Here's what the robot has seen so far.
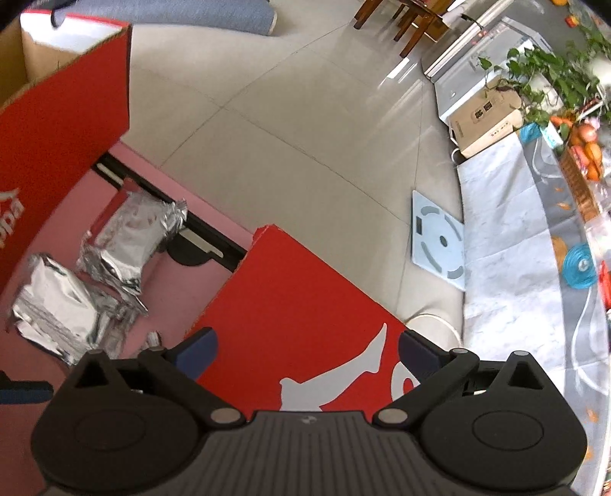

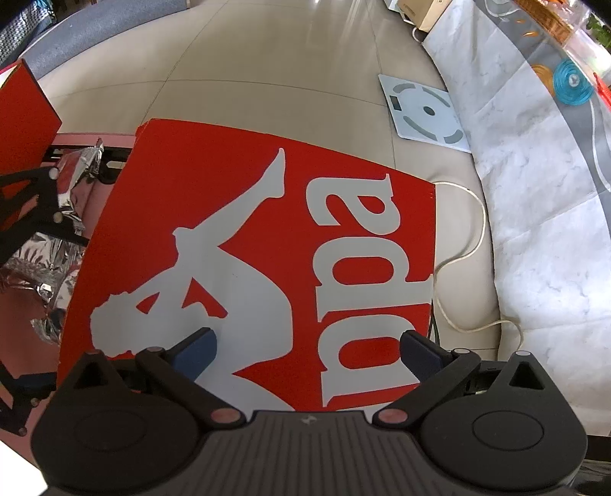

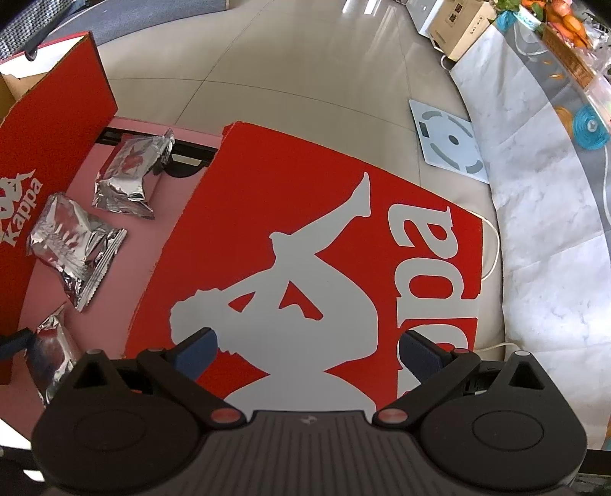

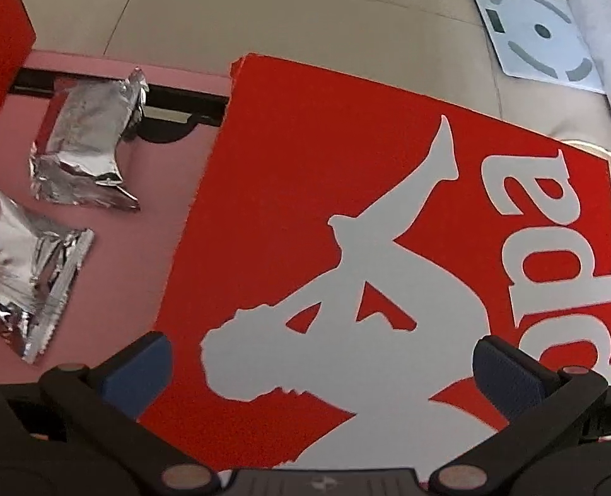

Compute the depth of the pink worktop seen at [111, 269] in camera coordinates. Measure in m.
0.242
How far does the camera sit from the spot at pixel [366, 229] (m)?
0.223
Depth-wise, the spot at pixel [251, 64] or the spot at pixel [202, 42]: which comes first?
spot at pixel [251, 64]
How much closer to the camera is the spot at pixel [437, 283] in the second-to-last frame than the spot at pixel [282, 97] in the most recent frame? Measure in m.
0.041
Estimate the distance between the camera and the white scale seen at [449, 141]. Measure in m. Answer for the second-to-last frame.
0.695
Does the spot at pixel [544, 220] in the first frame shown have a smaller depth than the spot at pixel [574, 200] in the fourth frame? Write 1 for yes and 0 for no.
0
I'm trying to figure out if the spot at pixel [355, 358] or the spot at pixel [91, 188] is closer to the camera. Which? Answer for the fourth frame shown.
spot at pixel [355, 358]
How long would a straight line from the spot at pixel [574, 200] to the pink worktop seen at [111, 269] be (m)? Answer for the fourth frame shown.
0.267
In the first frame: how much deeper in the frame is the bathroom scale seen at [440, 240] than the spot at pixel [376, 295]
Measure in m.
0.153
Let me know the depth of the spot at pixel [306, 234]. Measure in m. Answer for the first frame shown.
0.600
